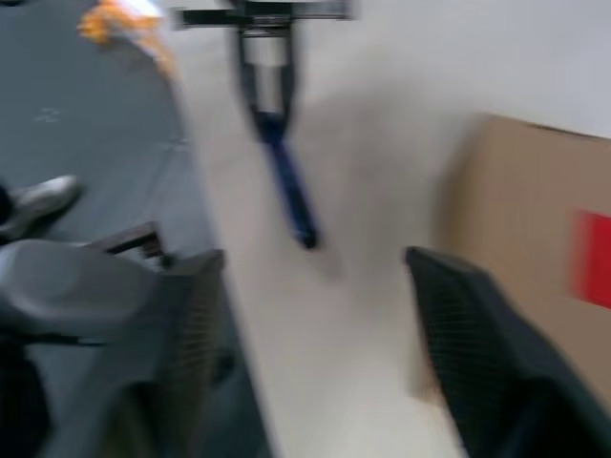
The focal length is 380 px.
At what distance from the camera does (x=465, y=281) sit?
0.074m

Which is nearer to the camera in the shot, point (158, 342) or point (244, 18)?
point (158, 342)

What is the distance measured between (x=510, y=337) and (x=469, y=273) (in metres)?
0.015

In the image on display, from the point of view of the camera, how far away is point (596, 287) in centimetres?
15.9

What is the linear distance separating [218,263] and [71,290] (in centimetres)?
32.0

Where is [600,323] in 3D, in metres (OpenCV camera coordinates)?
(0.123, 0.039, 0.152)

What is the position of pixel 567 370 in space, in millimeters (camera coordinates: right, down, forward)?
(44, 23, 61)

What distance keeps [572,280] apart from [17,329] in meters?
0.408

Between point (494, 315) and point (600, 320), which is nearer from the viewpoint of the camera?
point (494, 315)

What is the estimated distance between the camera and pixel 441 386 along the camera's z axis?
80 mm

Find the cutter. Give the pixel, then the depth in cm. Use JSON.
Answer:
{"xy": [288, 186], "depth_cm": 22.2}

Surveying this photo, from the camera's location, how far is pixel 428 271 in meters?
0.090

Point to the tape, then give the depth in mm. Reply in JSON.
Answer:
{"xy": [594, 259], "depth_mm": 166}

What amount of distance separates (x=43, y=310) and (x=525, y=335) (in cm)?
37.4

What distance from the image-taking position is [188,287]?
0.074 meters

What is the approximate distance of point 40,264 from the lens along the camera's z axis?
0.340 m

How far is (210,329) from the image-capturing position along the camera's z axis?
82 mm

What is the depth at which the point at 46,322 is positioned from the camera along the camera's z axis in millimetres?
328

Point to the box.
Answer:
(530,211)

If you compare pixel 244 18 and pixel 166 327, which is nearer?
pixel 166 327
